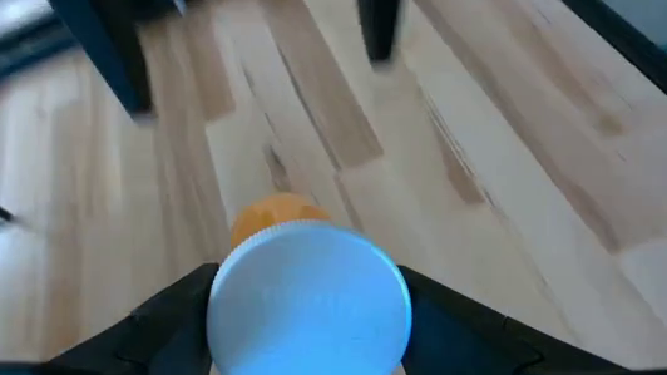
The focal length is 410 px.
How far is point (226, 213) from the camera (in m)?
0.32
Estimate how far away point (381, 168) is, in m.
0.30
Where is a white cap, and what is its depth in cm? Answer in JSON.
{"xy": [307, 314], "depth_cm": 8.4}
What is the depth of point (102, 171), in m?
0.38
